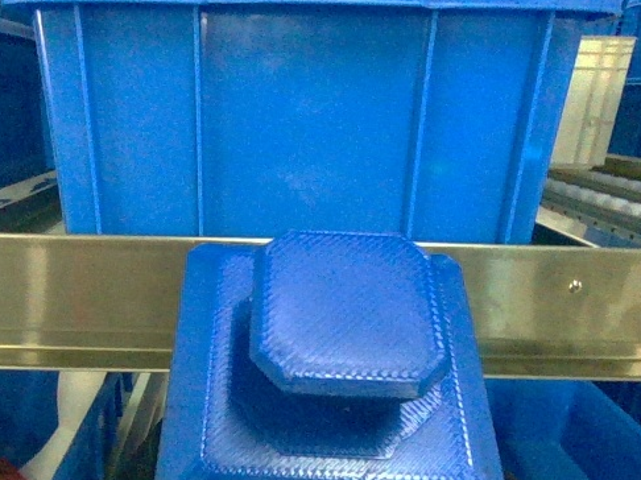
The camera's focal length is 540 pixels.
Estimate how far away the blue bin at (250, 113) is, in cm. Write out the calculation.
Actual size ~ 30.4 cm
Edge pixels: (50, 113), (559, 113)
Size in pixels = 559 - 50 = 509 px
Distance from the camera = focal length * actual size / size in pixels = 540 * 30.4 / 509 = 32.3 cm
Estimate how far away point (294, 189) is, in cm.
33.1
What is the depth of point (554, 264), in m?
0.344
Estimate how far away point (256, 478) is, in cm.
6.2
